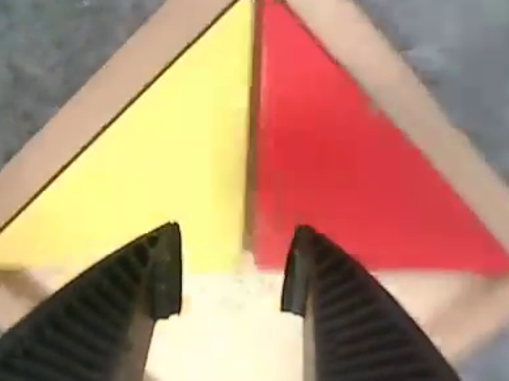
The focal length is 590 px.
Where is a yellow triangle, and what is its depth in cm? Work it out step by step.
Position in the image: (168, 163)
Edge pixels: (110, 125), (239, 258)
Size in the image = sqrt((239 - 110)^2 + (258 - 125)^2) = 185 px
Actual size: about 4.6 cm
Depth = focal length * actual size / size in the image = 590 * 4.6 / 185 = 14.7 cm
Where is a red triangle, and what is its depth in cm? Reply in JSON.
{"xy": [336, 169], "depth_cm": 14.0}
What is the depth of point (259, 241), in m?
0.147
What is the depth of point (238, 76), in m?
0.134
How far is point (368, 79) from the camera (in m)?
0.133
